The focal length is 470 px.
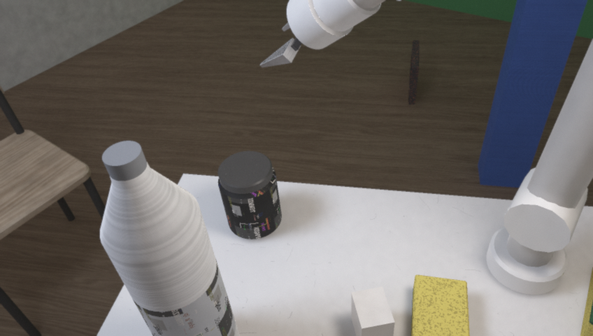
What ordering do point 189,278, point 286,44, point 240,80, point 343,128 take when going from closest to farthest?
point 189,278 → point 286,44 → point 343,128 → point 240,80

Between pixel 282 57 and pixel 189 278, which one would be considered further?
pixel 282 57

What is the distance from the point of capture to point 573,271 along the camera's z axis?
2.015 feet

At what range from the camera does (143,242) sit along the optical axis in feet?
1.263

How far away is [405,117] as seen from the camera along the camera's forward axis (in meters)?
2.326

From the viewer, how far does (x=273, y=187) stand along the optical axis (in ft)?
2.138

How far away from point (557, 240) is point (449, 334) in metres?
0.157

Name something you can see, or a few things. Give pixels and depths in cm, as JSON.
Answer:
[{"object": "bottle", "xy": [162, 249], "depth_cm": 39.0}, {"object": "jar", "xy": [249, 194], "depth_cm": 63.4}]

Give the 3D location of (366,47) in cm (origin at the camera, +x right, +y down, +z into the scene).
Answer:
(42.4, -72.3, 286.3)

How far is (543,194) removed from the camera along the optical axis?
0.513 metres

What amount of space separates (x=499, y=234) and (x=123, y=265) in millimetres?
471

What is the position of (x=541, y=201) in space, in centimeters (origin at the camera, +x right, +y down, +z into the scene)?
(26.5, 3.7, 51.3)

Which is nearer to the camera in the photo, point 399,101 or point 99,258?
point 99,258

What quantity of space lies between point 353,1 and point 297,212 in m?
0.335

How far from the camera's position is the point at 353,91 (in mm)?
2529

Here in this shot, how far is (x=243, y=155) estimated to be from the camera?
0.670m

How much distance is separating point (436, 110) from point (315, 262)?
6.120ft

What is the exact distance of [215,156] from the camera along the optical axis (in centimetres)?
221.9
